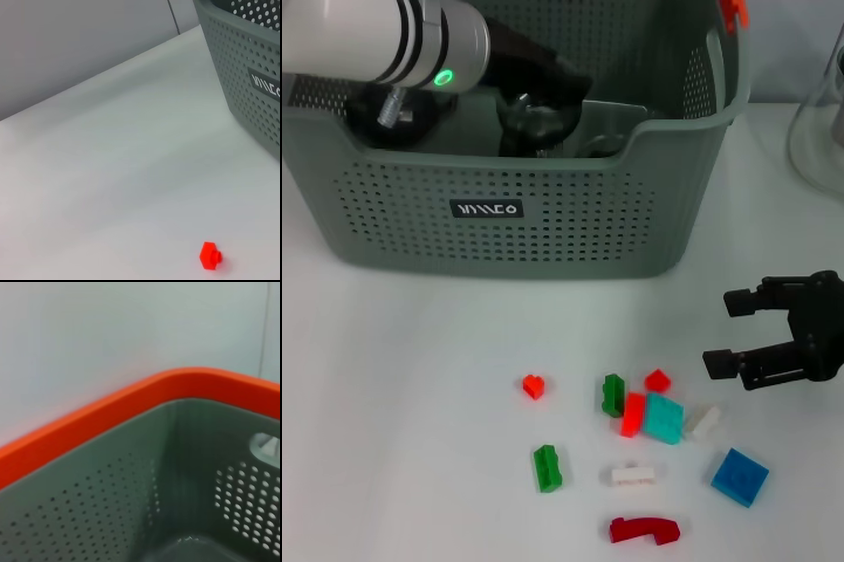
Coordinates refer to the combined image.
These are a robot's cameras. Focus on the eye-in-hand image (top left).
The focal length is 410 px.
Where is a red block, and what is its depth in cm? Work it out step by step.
Location: (210, 255)
Edge pixels: (200, 253), (222, 260)
Apparent size = √((222 - 200)² + (260 - 253)²) = 23 px
Real size ≈ 1.9 cm
Depth = focal length · real size / apparent size = 410 · 1.9 / 23 = 33.9 cm
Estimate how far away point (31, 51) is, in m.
0.749
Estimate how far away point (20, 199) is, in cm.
51.3
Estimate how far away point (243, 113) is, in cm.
43.6
